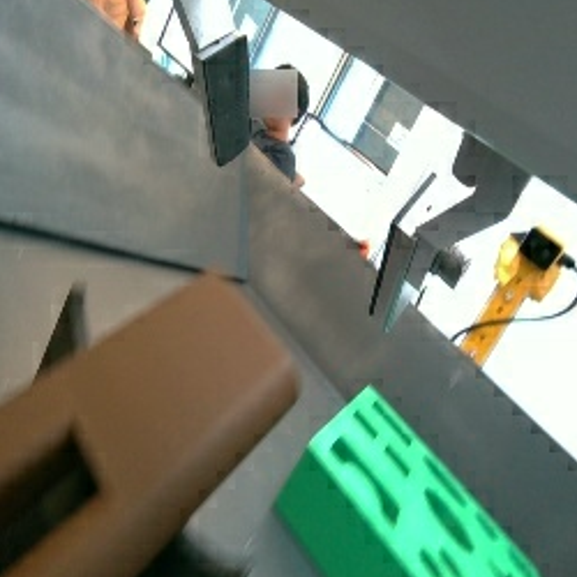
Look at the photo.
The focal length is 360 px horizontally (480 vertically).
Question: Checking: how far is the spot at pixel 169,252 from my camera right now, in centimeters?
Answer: 45.1 cm or so.

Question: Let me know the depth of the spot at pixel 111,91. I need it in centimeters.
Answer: 40.2 cm from the camera.

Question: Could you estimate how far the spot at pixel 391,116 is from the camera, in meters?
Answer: Close to 2.602 m.

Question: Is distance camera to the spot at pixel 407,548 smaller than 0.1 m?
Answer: No.

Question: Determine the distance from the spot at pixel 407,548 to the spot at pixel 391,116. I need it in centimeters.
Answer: About 266.8 cm apart.

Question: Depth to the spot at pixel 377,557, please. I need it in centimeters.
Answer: About 24.2 cm.

